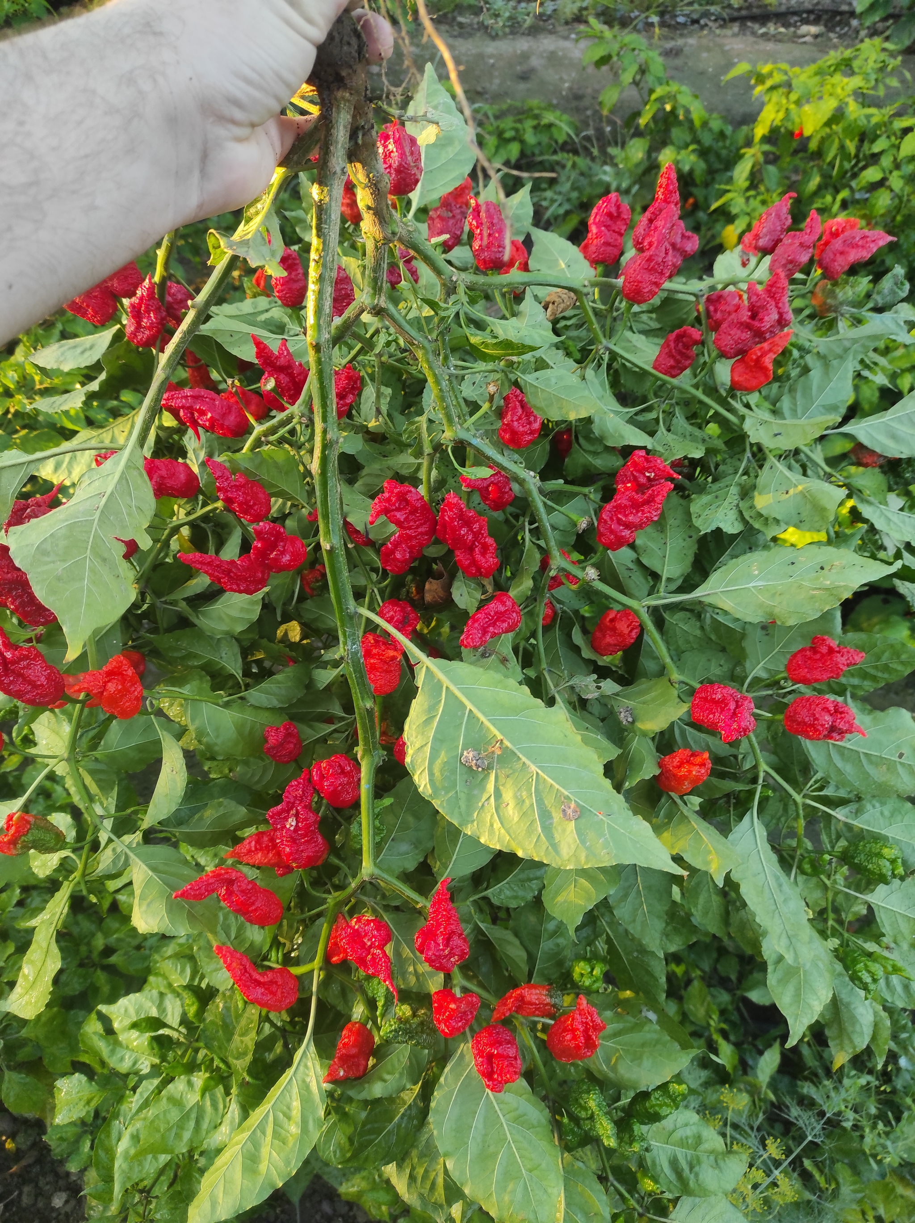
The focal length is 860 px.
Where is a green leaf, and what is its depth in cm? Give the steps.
Position in the image: (519, 773)
Endpoints: (416, 697), (673, 868)
Span in the image = √((673 - 416)² + (868 - 697)²) = 309 px
Physical span ≈ 13.8 cm
Depth = focal length · physical span / span in the image = 860 · 13.8 / 309 = 38.4 cm
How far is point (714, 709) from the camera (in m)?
0.454
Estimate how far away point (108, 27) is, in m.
0.399
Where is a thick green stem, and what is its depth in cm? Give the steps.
Position in the image: (332, 444)
Endpoints: (325, 95), (362, 872)
Span in the image = √((362 - 325)² + (872 - 95)²) = 778 px
Physical span ≈ 34.2 cm
Depth = focal length · physical span / span in the image = 860 · 34.2 / 778 = 37.8 cm
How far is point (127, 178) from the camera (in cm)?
40.1
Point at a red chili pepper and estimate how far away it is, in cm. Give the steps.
Position in the image: (235, 895)
Endpoints: (185, 884), (282, 910)
Span in the image = √((282 - 185)² + (910 - 884)²) = 100 px
Physical span ≈ 5.4 cm
Depth = focal length · physical span / span in the image = 860 · 5.4 / 100 = 46.4 cm
